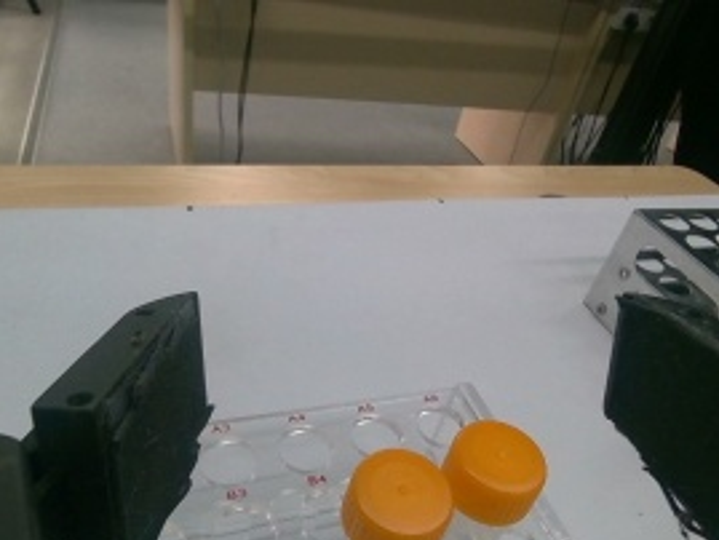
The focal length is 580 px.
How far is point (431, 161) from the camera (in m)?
2.16
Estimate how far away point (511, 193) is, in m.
0.55
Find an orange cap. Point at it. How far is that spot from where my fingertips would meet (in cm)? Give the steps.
Where the fingertips would meet: at (399, 353), depth ≈ 11.2 cm
Orange cap: at (495, 469), depth ≈ 12.0 cm
Forward = object depth - fingertip depth = 12.0 - 11.2 = 0.8 cm
Right of the fingertips ≈ 2.1 cm
Down from the fingertips ≈ 2.5 cm
Distance = sqrt(forward^2 + right^2 + down^2) = sqrt(0.8^2 + 2.1^2 + 2.5^2) = 3.4 cm
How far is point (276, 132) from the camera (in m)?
2.11
